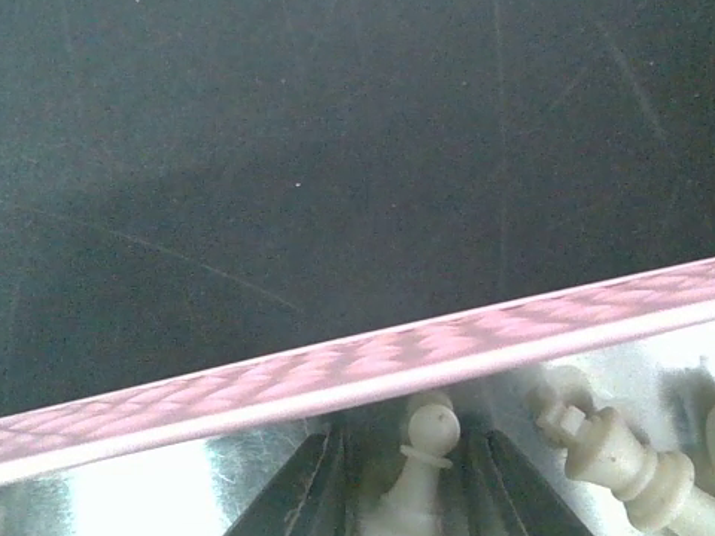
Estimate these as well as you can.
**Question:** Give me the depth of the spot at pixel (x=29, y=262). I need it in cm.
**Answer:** ~10.6 cm

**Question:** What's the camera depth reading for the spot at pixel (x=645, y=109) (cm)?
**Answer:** ~10.0 cm

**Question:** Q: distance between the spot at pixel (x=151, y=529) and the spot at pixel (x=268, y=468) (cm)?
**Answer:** ~2.3 cm

